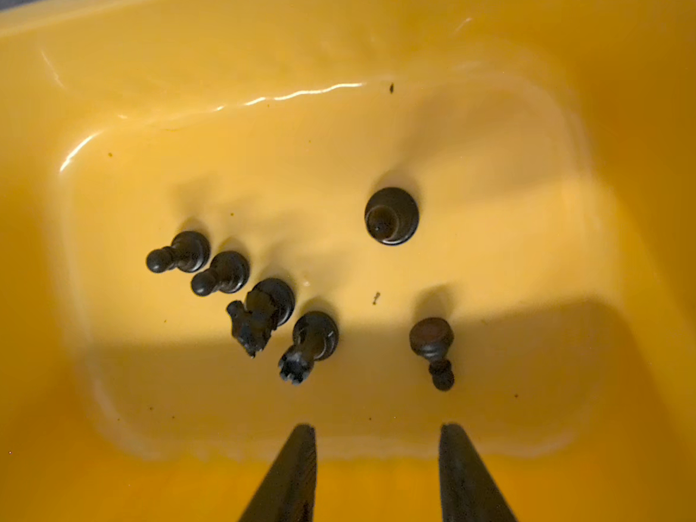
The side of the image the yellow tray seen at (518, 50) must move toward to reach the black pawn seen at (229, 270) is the left.
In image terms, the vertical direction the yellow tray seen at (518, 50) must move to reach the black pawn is down.
